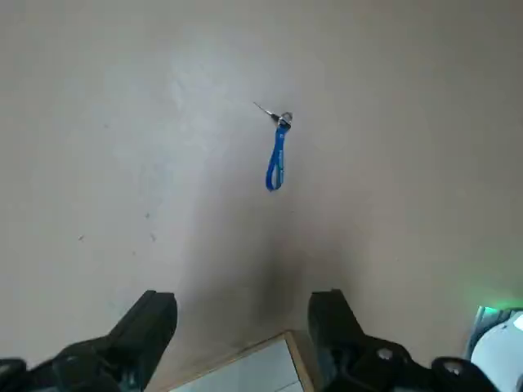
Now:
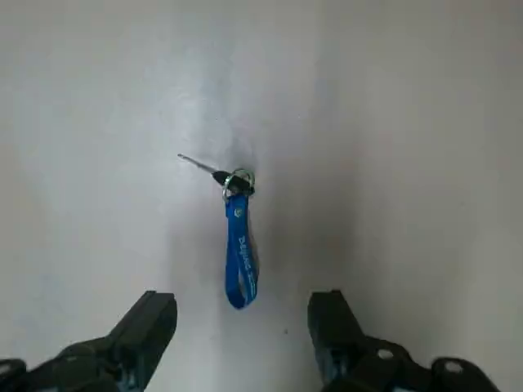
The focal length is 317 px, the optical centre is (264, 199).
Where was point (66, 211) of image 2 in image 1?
[189, 122]
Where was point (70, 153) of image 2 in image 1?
[199, 91]
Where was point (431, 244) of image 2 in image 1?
[377, 178]
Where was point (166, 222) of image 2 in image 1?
[241, 138]
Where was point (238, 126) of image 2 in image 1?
[288, 94]
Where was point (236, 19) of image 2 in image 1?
[298, 40]
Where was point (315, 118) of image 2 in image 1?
[328, 98]
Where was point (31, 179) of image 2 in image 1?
[175, 101]
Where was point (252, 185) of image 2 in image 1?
[290, 124]
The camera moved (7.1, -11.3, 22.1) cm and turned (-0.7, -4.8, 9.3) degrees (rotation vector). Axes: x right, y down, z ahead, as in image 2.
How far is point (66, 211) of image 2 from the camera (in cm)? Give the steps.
In image 1: (189, 122)
Lens distortion: small
Without the rotation = (189, 122) rotated by (0.7, 4.8, -9.3) degrees = (205, 130)
Disparity in x = 205 - 66 = 139 px
Pixels from centre = 205 - 264 = -59 px
Depth = (focal length * move right - pixels from centre * move ahead) / disparity = (317 * 7.1 - (-59) * 22.1) / 139 = (2250.7 - (-1303.9)) / 139 = 3554.6 / 139 = 25.6 cm
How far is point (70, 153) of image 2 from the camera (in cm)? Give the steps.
In image 1: (199, 91)
Lens distortion: small
Without the rotation = (199, 91) rotated by (0.7, 4.8, -9.3) degrees = (209, 98)
Disparity in x = 209 - 70 = 139 px
Pixels from centre = 209 - 264 = -55 px
Depth = (focal length * move right - pixels from centre * move ahead) / disparity = (317 * 7.1 - (-55) * 22.1) / 139 = (2250.7 - (-1215.5)) / 139 = 3466.2 / 139 = 24.9 cm
